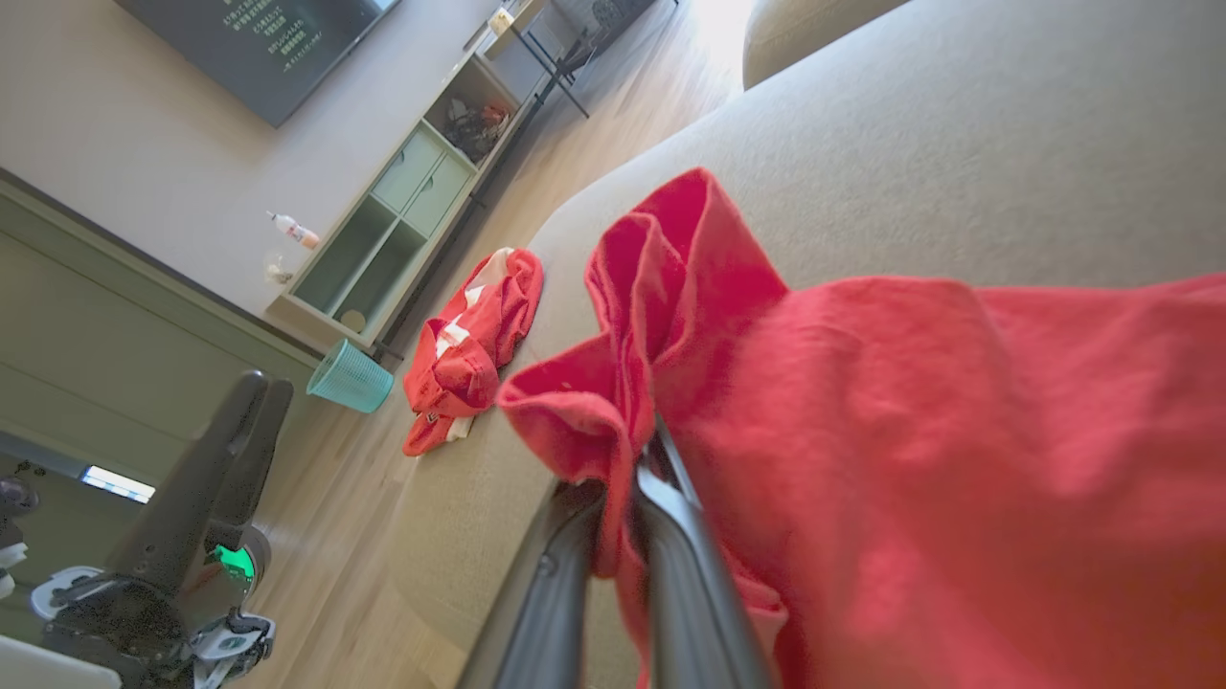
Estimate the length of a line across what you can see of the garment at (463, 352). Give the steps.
Actual span ≈ 23.7 cm
Opposite edges: (412, 454), (515, 249)
Span in pixels = √((515 - 412)² + (454 - 249)²) = 229 px
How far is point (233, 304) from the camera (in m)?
1.946
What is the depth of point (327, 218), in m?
2.158
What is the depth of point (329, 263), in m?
2.025
